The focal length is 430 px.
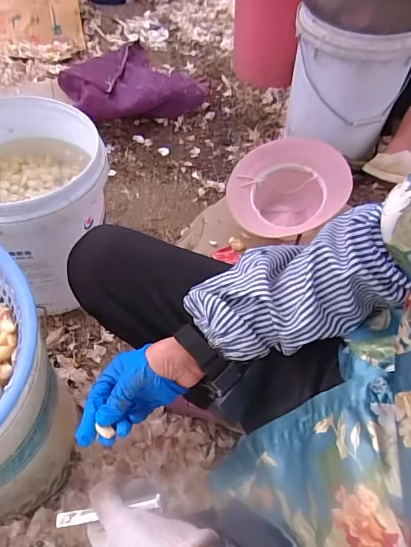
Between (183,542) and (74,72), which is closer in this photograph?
(183,542)

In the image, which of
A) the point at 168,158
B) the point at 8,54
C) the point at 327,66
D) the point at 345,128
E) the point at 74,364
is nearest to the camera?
the point at 74,364

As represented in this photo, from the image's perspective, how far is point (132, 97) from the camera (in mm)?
1392

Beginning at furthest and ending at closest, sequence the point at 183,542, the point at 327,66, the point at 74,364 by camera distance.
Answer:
the point at 327,66 > the point at 74,364 > the point at 183,542

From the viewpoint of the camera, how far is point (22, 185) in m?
0.846

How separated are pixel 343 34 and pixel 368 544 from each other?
1.032 m

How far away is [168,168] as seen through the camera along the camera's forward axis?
4.174 ft

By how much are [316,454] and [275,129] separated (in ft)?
4.057

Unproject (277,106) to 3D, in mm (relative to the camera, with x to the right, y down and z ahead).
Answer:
(236, -544, 1474)

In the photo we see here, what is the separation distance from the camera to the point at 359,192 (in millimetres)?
1251

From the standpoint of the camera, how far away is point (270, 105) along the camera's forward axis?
147.9 cm

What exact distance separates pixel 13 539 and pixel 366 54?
1208 mm

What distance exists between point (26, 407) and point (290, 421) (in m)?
0.319

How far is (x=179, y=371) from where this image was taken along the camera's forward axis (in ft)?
1.404

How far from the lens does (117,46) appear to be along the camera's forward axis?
5.731 feet

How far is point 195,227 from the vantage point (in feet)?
3.679

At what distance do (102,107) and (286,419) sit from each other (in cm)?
122.7

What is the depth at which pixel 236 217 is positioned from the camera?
41.98 inches

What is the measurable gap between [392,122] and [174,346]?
1150mm

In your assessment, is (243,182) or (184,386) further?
(243,182)

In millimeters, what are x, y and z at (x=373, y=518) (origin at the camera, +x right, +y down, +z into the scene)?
(117, 172, 288)

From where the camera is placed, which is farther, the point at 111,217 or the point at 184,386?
the point at 111,217

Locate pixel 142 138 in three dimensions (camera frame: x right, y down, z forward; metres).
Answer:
(-0.198, -0.415, 1.365)
